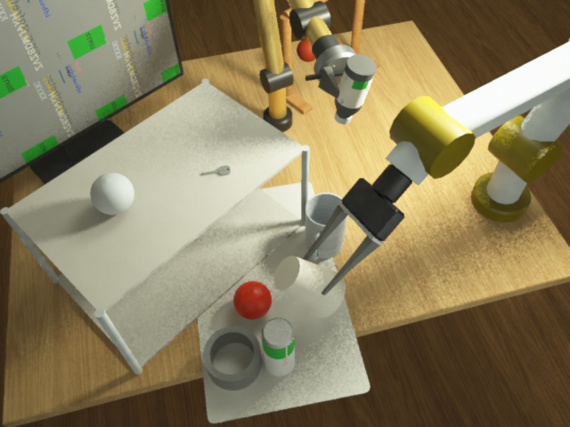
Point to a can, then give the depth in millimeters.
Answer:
(279, 346), 833 millimeters

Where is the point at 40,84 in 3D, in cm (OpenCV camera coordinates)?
(-48.2, -25.4, 105.3)

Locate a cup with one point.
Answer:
(309, 286)

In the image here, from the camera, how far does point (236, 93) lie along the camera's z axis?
1.384 m

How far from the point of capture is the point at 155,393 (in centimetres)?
168.8

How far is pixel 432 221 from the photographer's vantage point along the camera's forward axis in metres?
1.135

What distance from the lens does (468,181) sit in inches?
47.10

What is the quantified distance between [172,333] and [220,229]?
0.241 metres

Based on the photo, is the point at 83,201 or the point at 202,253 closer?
the point at 83,201

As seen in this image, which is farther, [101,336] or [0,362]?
[0,362]

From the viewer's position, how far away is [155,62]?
4.034 feet

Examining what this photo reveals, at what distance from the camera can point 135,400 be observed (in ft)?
5.497

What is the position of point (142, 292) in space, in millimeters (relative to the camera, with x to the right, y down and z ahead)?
(-277, 153, 1036)

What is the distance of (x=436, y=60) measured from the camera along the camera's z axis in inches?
57.04

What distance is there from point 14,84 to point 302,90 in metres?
0.676

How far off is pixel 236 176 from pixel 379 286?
36.4 centimetres

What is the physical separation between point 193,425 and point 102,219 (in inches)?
39.25

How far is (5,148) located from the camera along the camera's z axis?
1079 mm

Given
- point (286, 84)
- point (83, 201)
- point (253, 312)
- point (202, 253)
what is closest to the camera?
point (83, 201)
